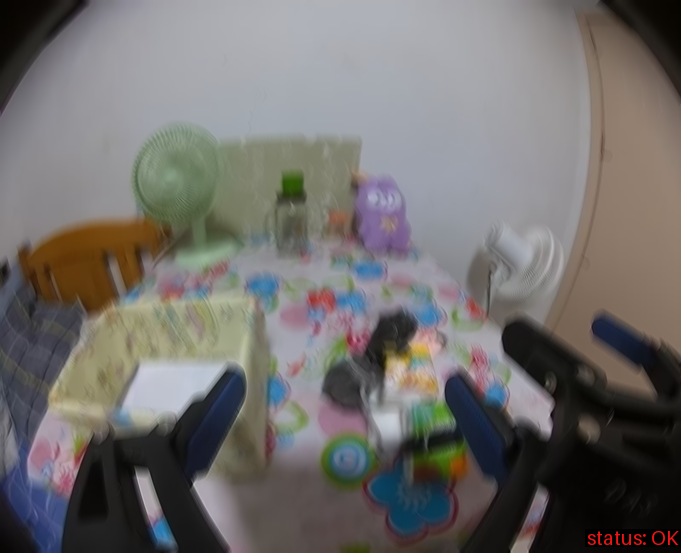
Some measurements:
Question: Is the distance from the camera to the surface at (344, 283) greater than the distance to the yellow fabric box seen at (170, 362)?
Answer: yes

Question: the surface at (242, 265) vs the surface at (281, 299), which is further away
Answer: the surface at (242, 265)

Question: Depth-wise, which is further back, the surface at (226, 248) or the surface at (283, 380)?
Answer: the surface at (226, 248)

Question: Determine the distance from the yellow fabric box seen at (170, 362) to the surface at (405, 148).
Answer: 75.5 cm

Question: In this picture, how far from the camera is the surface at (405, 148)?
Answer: 65.5 cm

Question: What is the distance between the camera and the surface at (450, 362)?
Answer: 32.4 cm

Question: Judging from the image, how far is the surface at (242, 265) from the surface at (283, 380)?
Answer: 35.4 cm

